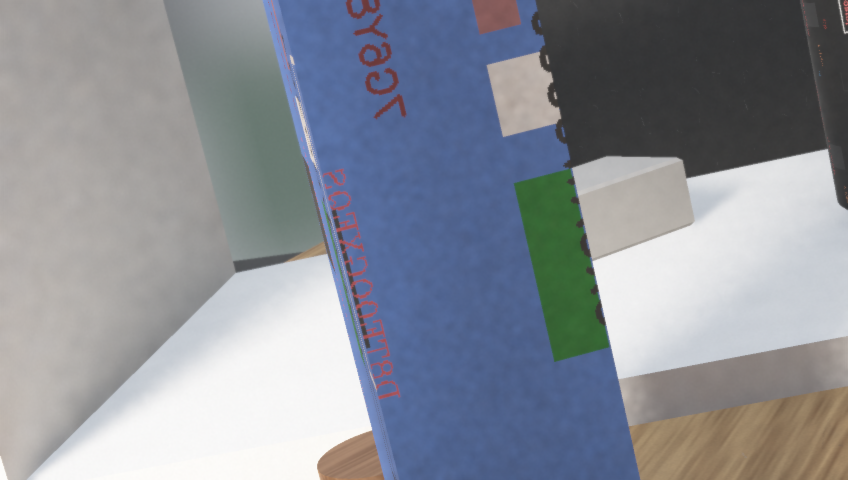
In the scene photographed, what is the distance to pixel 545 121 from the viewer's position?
232mm

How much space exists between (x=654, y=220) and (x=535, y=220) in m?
0.359

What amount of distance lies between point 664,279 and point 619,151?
438mm

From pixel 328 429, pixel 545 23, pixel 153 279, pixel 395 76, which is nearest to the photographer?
pixel 395 76

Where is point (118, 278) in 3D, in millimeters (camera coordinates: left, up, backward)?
(120, -15, -577)

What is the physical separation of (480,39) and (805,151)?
0.705m

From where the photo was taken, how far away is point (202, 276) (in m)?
0.680

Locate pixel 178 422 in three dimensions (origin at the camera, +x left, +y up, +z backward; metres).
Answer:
(0.082, -0.061, -0.489)

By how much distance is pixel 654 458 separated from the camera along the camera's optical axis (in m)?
0.397

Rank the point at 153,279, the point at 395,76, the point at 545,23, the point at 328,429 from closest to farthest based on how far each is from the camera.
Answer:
1. the point at 395,76
2. the point at 328,429
3. the point at 153,279
4. the point at 545,23

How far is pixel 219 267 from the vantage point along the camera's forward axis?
2.323 feet

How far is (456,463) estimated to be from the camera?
239mm

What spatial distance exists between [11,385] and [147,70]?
0.756ft

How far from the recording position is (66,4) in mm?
583

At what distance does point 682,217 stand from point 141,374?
22.4 cm

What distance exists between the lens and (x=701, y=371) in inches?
16.54

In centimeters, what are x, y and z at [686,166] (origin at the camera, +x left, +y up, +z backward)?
(-16.7, 4.7, -93.4)

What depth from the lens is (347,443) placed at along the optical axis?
36.9cm

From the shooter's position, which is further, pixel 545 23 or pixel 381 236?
pixel 545 23

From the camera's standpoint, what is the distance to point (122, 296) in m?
0.577

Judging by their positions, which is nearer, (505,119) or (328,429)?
(505,119)

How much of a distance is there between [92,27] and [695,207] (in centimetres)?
26.5

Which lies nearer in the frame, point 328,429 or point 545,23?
point 328,429
